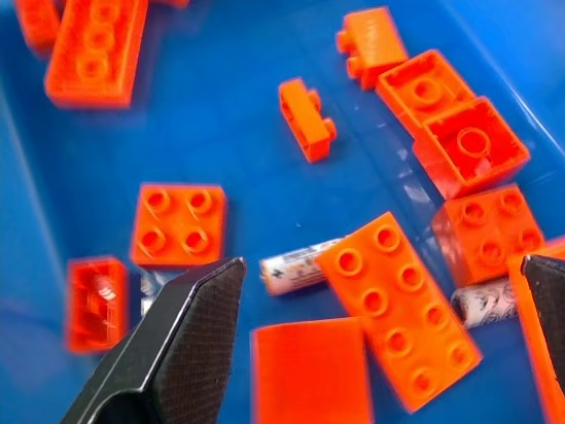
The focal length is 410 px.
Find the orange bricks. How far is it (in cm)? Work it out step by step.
Pixel: (396, 294)
Endpoints: (350, 234), (447, 387)
Size in the image = sqrt((447 - 350)^2 + (387 - 234)^2) = 181 px
Actual size ≈ 5.7 cm
Distance from the camera = focal length * actual size / size in the image = 410 * 5.7 / 181 = 12.9 cm
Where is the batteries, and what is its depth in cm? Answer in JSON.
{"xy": [298, 267], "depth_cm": 13.8}
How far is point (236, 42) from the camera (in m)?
0.182
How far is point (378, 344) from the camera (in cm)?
12.8
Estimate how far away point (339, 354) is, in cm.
12.2
